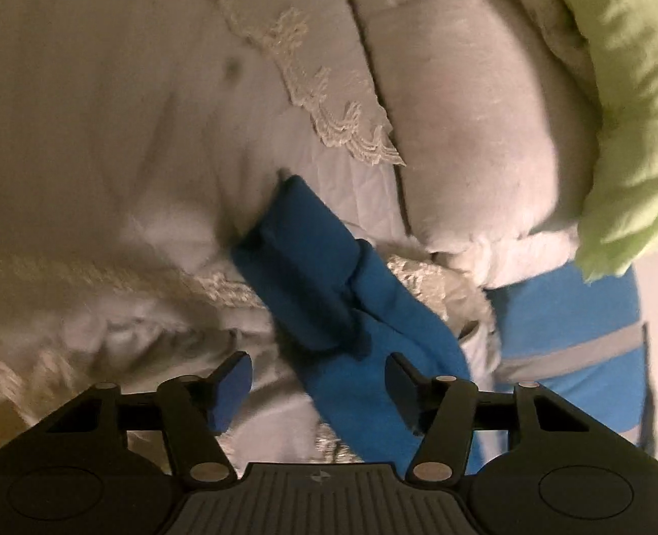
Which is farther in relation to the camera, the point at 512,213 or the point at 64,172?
the point at 512,213

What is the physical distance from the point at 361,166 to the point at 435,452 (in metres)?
0.244

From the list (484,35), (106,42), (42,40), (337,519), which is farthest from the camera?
(484,35)

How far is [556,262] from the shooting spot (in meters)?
0.470

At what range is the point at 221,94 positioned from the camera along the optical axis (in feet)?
0.551

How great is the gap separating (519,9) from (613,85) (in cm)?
11.7

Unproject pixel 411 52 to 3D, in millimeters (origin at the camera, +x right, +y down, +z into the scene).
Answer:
(72, -184, 281)

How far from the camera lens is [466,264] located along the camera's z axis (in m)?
0.398

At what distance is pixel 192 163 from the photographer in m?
0.150

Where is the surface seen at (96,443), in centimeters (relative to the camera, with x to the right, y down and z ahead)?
(-4.7, 3.6, 6.0)

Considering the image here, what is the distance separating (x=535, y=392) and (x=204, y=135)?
161mm

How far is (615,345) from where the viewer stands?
0.506 metres

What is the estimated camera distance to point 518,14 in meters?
0.244

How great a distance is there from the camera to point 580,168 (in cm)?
25.2

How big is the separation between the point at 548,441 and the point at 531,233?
274 millimetres

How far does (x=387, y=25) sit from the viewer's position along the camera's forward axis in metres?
0.292

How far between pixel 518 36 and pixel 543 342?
464 millimetres

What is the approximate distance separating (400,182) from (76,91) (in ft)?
0.897

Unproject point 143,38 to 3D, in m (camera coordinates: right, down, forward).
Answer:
(-0.081, -0.102, 0.129)

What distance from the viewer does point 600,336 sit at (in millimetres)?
511

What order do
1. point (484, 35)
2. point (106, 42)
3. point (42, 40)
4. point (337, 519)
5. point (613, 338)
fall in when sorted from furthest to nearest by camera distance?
point (613, 338), point (484, 35), point (106, 42), point (42, 40), point (337, 519)

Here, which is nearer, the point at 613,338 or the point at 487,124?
the point at 487,124

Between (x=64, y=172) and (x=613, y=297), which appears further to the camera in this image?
(x=613, y=297)
